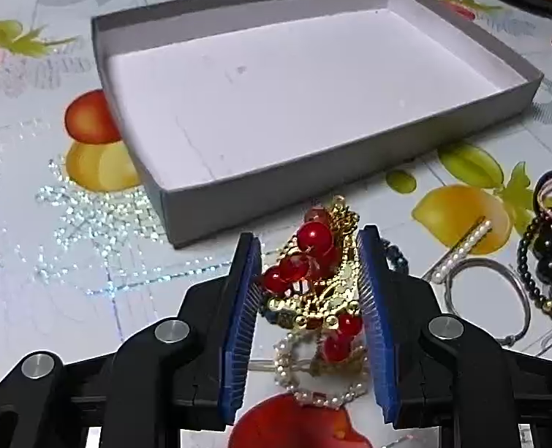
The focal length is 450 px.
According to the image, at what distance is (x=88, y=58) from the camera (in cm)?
31.3

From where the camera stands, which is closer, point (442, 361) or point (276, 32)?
point (442, 361)

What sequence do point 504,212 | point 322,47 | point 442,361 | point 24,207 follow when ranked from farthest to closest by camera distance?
point 322,47 > point 504,212 > point 24,207 > point 442,361

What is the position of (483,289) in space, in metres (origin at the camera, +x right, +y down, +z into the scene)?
(0.103, 0.037, 0.210)

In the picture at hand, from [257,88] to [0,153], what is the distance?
17.9cm

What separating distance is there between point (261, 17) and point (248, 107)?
0.391ft

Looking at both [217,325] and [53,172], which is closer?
[217,325]

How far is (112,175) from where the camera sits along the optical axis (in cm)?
24.0

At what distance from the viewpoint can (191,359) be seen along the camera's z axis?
8.1 cm

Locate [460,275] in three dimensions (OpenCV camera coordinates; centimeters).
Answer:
(9.2, 2.9, 21.5)

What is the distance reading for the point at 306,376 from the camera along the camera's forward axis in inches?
7.06

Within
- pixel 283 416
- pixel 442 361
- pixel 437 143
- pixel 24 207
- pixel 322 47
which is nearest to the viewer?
pixel 442 361

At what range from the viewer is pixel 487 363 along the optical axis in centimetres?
7.1

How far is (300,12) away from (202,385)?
1.192 ft

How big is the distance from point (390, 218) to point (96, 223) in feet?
0.506

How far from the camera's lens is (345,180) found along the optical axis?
0.804ft

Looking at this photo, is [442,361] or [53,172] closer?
[442,361]

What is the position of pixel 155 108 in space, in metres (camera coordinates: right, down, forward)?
(-0.079, -0.072, 0.277)

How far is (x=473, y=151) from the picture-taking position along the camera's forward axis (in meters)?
0.279

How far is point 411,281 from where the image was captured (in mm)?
102

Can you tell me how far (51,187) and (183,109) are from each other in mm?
99

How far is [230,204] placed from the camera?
20.9 cm

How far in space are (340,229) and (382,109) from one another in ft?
0.618
